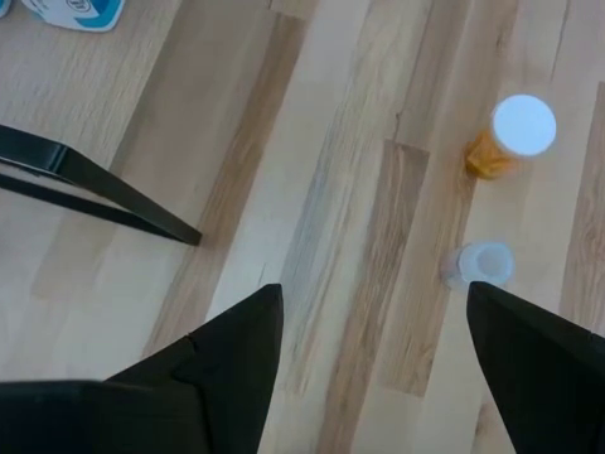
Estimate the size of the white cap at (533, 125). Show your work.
True span ≈ 4.6 cm
Endpoints: (492, 125), (556, 125)
Span in the image = 556 - 492 = 64 px
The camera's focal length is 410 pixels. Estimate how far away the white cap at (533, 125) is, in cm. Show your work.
Distance = focal length × true span / span in the image = 410 × 4.6 / 64 = 29.5 cm
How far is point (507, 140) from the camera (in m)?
0.279
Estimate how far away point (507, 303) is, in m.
0.089
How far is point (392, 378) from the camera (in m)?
0.309
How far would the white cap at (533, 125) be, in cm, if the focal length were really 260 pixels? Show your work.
Distance = focal length × true span / span in the image = 260 × 4.6 / 64 = 18.7 cm
